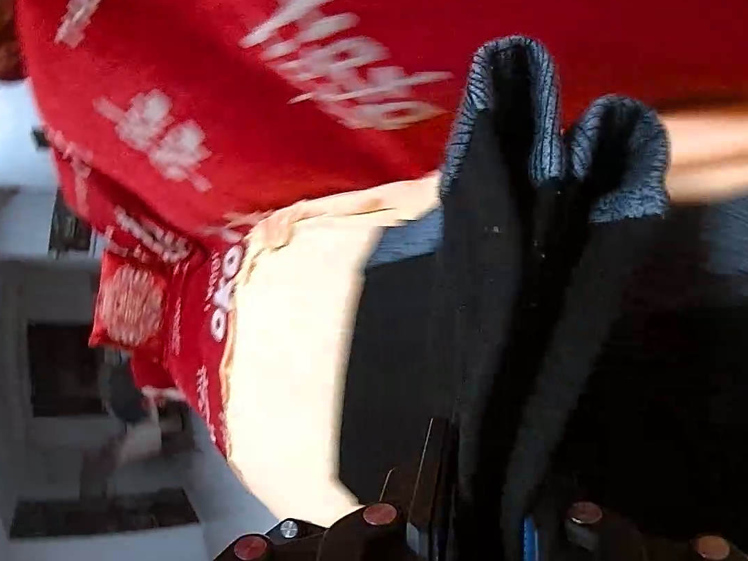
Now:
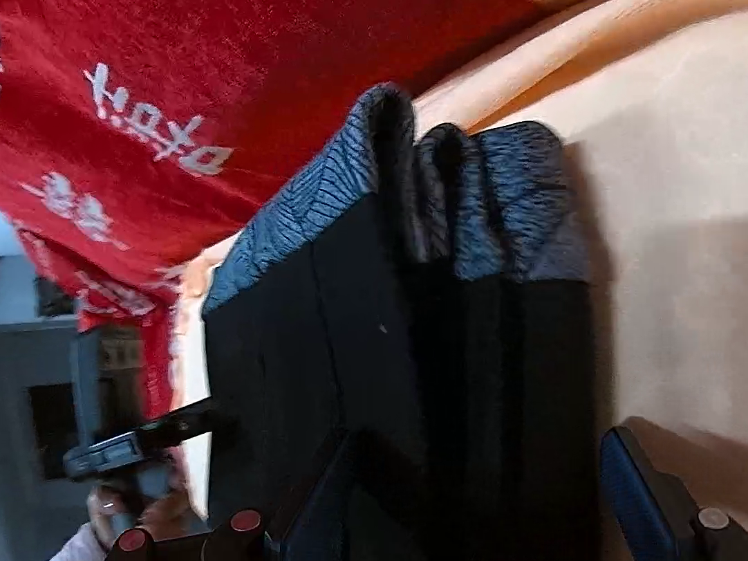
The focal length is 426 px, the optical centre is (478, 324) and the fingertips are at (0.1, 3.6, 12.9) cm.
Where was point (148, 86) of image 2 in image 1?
[392, 22]
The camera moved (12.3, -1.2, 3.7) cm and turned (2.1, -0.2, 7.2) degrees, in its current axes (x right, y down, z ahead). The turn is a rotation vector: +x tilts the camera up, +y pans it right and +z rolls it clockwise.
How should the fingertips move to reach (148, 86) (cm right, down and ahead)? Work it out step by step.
Match in image 1: (392, 22)
Lens distortion: too large to triangulate
Depth by eye ≈ 16.3 cm
Right of the camera ≈ -19.4 cm
Down from the camera ≈ -14.0 cm
From the fingertips = (right, down, depth) - fingertips = (-19.4, -14.0, 16.3) - (0.1, 3.6, 12.9) = (-19.5, -17.6, 3.4) cm
Between the fingers? no
